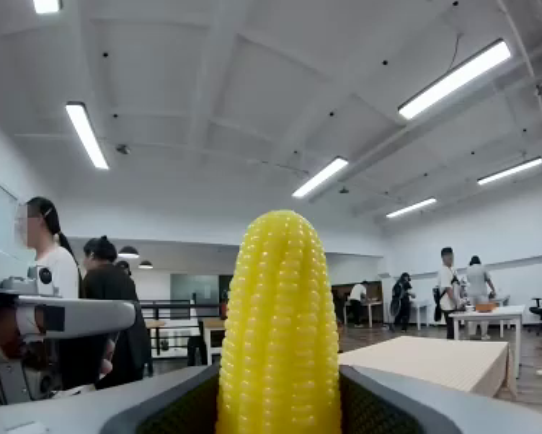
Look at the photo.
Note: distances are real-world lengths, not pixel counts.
Measured point to point, the point at x=193, y=209 and the point at x=361, y=163 are 3.2 metres apart.
The 3D distance between the point at x=179, y=224 and the point at x=153, y=82 comes to 2.3 metres.
The distance between the lens and the point at x=193, y=209 is 4.1 metres.
In terms of distance to the camera, between the point at x=153, y=82 and the point at x=250, y=204 the larger belongs to the point at x=250, y=204.
The depth of the point at x=361, y=163 is 3.9 metres.
The range from the camera to the point at x=482, y=242 is 3.5 metres.
